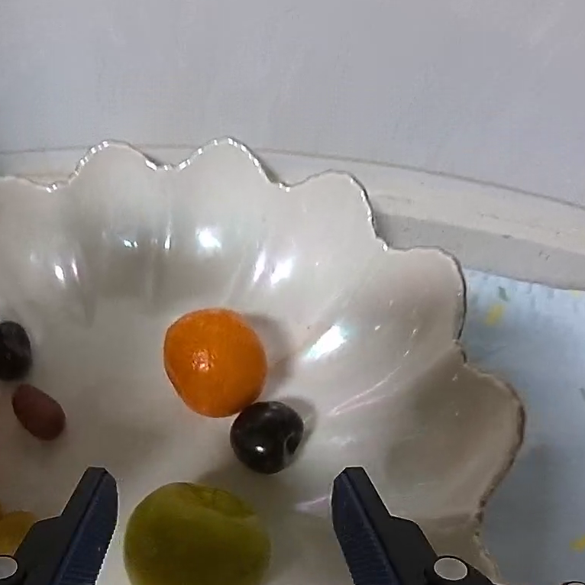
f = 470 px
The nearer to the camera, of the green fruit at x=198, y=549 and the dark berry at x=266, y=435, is the green fruit.
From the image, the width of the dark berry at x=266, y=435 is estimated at 0.026 m.
